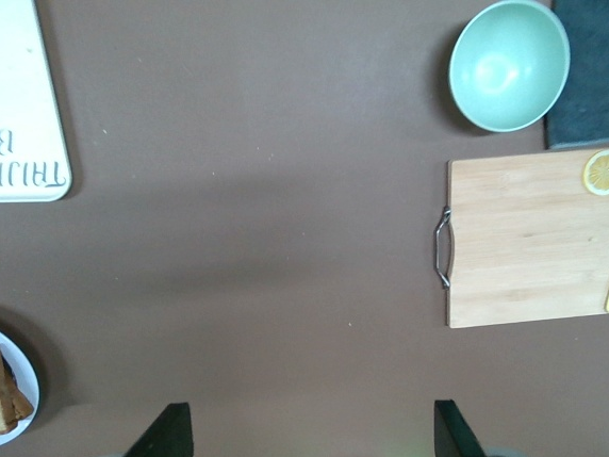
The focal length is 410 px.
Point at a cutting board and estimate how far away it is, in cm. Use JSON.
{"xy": [537, 240], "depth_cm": 55.3}
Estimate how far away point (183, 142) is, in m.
0.500
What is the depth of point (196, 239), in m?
0.538
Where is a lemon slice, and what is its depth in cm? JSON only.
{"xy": [606, 170], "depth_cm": 52.6}
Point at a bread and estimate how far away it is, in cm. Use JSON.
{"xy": [21, 410], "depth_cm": 55.0}
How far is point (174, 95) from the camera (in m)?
0.483
